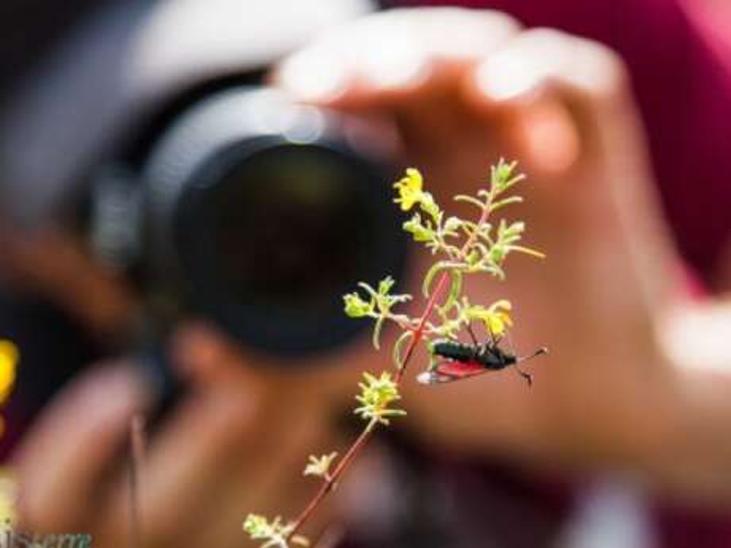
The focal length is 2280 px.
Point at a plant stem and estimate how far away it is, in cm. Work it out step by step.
Location: (398, 380)
Endpoints: (293, 536), (493, 192)
Size in the image = √((493 - 293)² + (536 - 192)²) = 398 px
Actual size ≈ 5.9 cm
Distance from the camera = focal length × actual size / size in the image = 2280 × 5.9 / 398 = 33.8 cm
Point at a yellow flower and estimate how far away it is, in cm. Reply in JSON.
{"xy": [493, 316], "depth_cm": 33.3}
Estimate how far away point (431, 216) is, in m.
0.331
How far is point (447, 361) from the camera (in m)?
0.337
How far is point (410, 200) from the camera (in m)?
0.330
